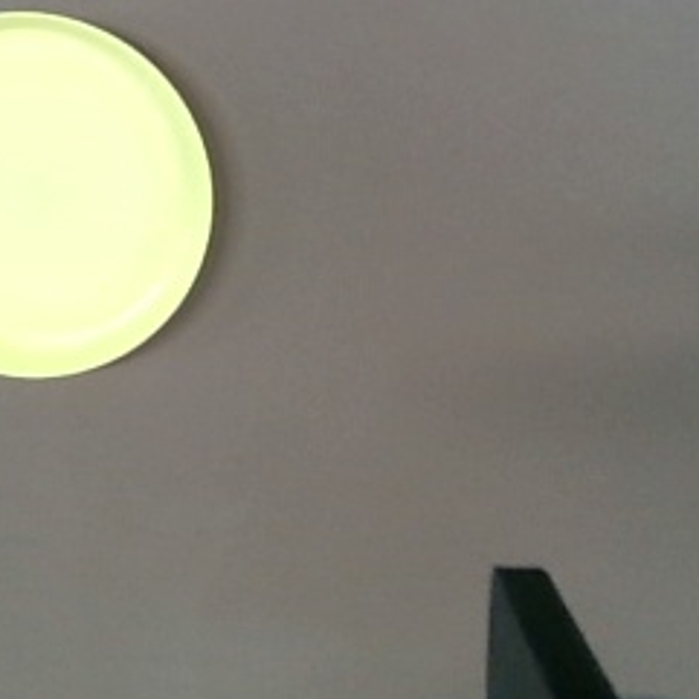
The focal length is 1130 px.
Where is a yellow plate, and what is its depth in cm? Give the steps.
Pixel: (27, 175)
Endpoints: (29, 13), (29, 375)
Apparent size = 375 - 13 = 362 px
True size ≈ 18.3 cm
Depth = focal length * true size / apparent size = 1130 * 18.3 / 362 = 57.1 cm
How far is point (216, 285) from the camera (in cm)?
57.3
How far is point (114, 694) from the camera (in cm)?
60.8
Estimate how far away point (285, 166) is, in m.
0.56
